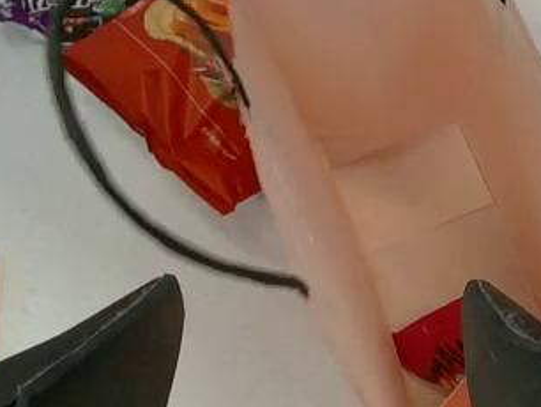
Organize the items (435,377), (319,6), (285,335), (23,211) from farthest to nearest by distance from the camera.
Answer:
(23,211)
(285,335)
(435,377)
(319,6)

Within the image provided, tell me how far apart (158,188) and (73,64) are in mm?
109

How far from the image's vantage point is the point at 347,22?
0.328 metres

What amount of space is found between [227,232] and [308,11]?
0.782 feet

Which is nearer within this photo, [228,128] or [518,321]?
[518,321]

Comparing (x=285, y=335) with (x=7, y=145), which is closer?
(x=285, y=335)

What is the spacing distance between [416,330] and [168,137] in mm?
200

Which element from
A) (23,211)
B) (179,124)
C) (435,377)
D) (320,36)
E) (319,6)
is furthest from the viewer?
(23,211)

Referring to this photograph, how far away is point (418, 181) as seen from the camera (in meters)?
0.477

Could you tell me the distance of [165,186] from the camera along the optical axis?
54.5cm

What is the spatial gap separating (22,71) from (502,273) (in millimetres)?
428

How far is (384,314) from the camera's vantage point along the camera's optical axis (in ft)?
1.469

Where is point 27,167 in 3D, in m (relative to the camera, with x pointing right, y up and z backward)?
(-0.193, 0.029, -0.578)

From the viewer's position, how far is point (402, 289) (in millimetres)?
454

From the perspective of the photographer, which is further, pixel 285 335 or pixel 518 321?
pixel 285 335

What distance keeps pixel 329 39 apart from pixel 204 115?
13.9 cm

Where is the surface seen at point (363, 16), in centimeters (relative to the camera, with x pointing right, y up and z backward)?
(4.4, 8.8, -32.5)

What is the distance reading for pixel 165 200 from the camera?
542mm

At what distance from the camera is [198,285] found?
0.513 m

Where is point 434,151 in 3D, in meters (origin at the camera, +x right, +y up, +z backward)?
(0.116, 0.037, -0.480)

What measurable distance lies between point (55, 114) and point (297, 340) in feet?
0.909

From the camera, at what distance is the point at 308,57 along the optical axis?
1.163 ft

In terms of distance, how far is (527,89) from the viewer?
0.768 feet
